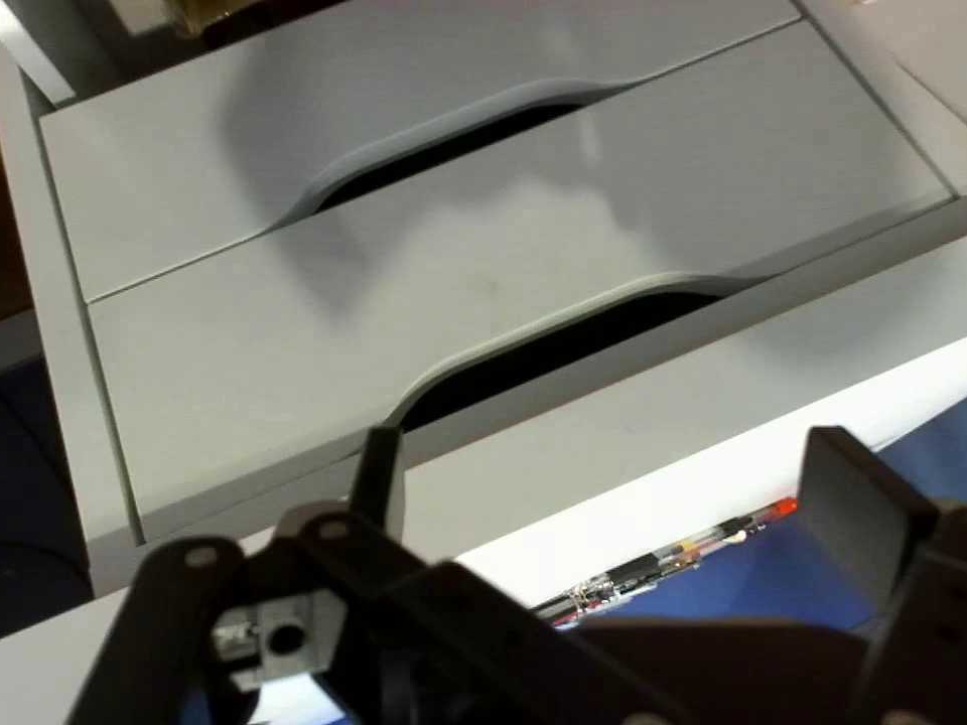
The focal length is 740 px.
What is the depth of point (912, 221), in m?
0.278
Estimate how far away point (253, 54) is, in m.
0.346
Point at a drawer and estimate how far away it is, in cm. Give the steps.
Location: (702, 182)
Edges: (116, 424), (873, 103)
Apparent span = √((873 − 116)² + (424 − 103)²) = 822 px
Actual span ≈ 32.4 cm
Distance = focal length × actual span ÷ apparent span = 740 × 32.4 ÷ 822 = 29.2 cm
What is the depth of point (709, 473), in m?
0.285
